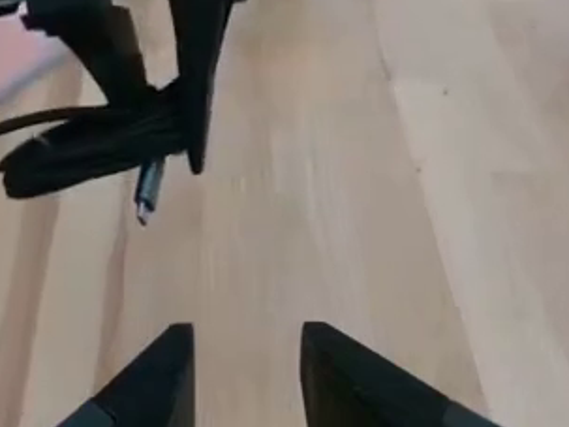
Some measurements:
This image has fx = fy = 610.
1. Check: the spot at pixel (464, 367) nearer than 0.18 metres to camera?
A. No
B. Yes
A.
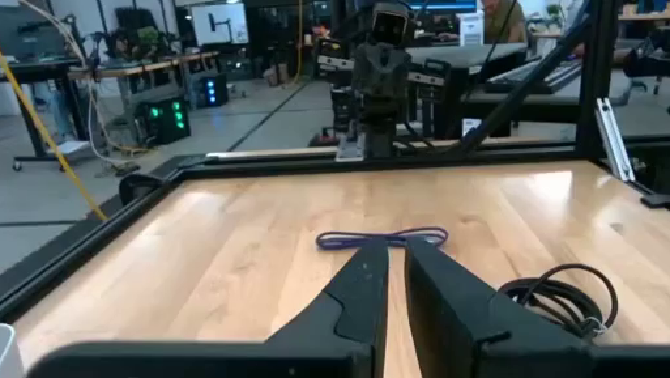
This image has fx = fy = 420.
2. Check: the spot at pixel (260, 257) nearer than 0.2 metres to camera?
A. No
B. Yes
A.
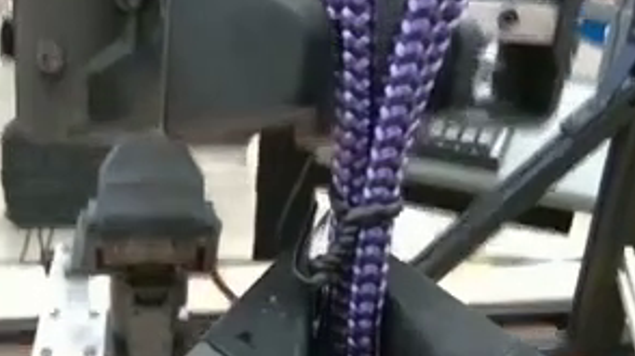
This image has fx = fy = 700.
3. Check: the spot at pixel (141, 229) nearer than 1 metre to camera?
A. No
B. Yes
B.
